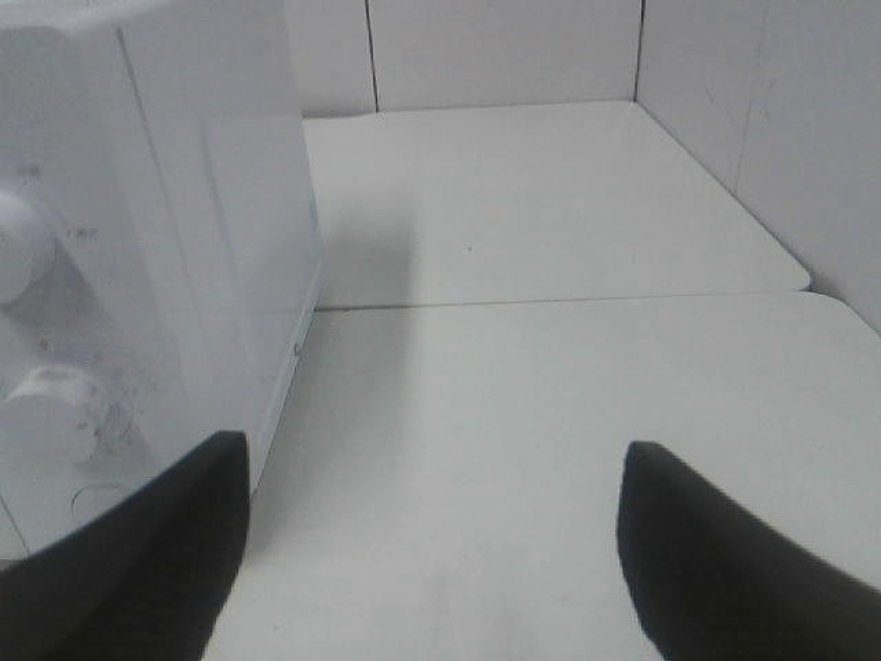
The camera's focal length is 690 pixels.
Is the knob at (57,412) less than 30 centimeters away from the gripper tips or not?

yep

